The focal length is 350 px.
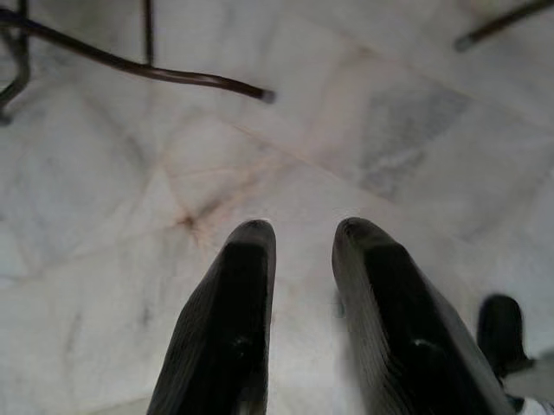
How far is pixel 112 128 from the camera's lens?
80.9 cm

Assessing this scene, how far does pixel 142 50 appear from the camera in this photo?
0.82 metres

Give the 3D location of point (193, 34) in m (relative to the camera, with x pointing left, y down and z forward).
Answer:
(0.194, -0.397, 0.804)

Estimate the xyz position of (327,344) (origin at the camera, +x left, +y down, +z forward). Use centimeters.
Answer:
(-9.0, 25.0, 64.5)

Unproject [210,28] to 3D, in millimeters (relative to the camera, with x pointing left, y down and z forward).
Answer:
(154, -408, 803)

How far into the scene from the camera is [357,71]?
28.84 inches

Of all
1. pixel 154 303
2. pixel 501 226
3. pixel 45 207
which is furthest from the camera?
pixel 45 207

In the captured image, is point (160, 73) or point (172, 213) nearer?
point (160, 73)

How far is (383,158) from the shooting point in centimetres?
66.1

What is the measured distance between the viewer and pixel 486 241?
619 millimetres

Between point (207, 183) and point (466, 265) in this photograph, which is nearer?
point (466, 265)

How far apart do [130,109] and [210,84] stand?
0.844 feet

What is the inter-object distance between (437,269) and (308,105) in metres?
0.40

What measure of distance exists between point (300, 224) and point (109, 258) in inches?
16.33

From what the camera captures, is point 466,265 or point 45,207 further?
point 45,207

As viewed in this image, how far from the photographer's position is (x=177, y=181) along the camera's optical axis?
2.408 ft

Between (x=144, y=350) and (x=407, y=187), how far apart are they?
60.0 centimetres

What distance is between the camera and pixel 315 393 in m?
0.64

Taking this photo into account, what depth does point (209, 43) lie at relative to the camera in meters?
0.80

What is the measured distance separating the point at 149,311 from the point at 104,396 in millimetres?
195

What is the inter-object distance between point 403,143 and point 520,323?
0.36m

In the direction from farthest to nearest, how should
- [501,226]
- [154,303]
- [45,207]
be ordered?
1. [45,207]
2. [154,303]
3. [501,226]

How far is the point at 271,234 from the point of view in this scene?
9.2 centimetres
